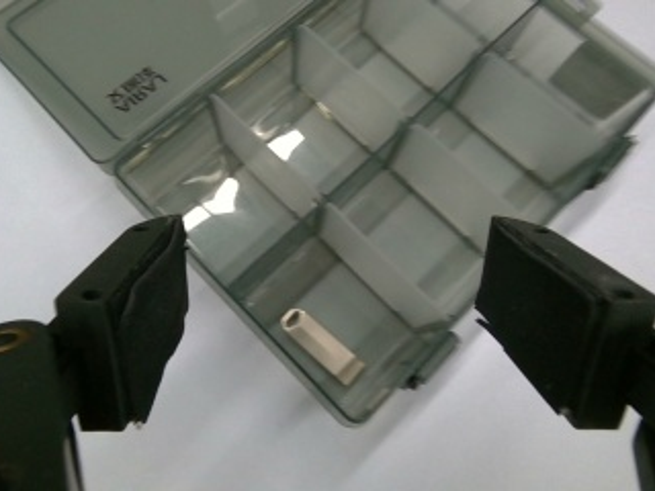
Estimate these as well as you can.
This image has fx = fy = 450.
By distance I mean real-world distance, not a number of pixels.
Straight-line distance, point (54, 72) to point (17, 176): fifty-three millimetres.
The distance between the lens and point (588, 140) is one hundred eighty-three millimetres.
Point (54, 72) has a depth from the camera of two hundred three millimetres.
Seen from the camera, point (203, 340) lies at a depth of one hundred eighty-eight millimetres.
